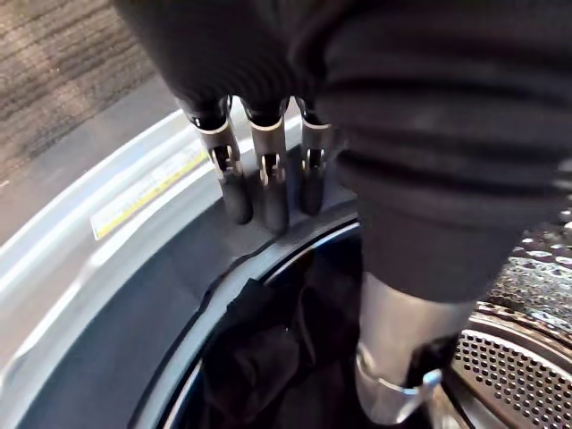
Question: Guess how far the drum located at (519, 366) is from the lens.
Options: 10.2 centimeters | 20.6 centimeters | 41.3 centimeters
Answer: 41.3 centimeters

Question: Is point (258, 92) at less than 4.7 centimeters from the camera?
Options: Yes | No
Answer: No

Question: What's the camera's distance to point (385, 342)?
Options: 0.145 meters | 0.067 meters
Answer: 0.067 meters

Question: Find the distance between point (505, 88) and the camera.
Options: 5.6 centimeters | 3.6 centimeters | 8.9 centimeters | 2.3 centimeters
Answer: 3.6 centimeters

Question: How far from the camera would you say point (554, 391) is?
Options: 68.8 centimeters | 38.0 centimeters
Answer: 38.0 centimeters

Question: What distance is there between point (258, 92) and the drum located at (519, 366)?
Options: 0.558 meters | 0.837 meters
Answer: 0.558 meters

